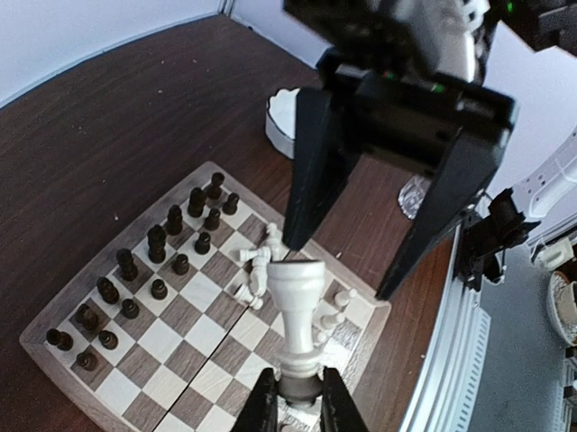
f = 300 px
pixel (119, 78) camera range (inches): 15.2
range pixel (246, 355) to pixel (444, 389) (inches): 11.3
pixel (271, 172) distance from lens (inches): 16.2
